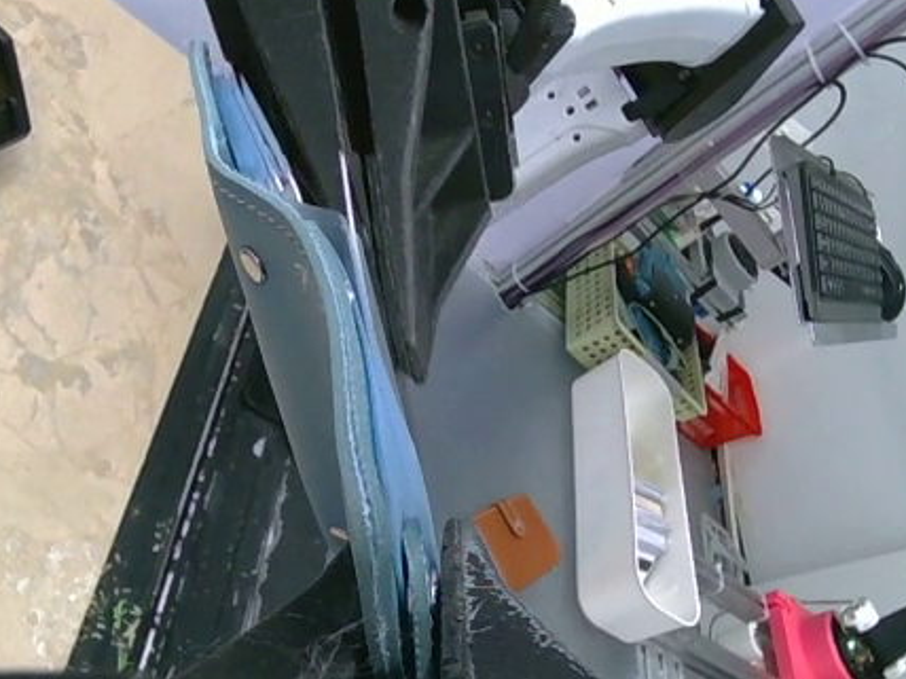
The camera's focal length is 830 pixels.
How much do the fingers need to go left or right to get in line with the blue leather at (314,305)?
Left 1.3 centimeters.
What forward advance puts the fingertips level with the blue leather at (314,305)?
Around 0.6 centimeters.
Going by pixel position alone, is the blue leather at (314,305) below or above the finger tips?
Above.
